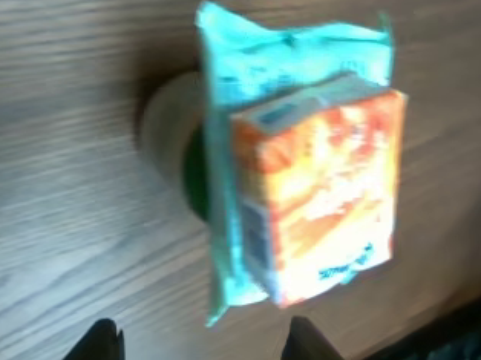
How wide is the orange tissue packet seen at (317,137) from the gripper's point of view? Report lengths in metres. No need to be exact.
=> 0.06 m.
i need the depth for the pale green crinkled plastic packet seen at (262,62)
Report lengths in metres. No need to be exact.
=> 0.17 m.
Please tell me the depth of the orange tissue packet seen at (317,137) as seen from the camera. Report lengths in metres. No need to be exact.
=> 0.16 m.
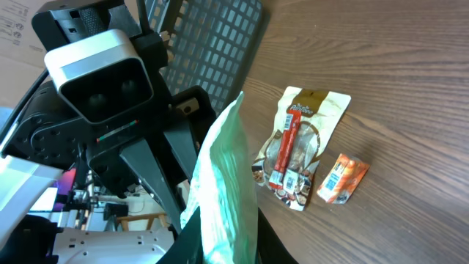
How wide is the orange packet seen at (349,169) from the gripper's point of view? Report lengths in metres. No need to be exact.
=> 0.08 m.
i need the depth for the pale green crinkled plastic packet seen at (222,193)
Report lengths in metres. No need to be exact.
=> 0.07 m.
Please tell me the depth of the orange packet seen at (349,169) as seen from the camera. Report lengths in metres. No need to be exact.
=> 0.34 m.
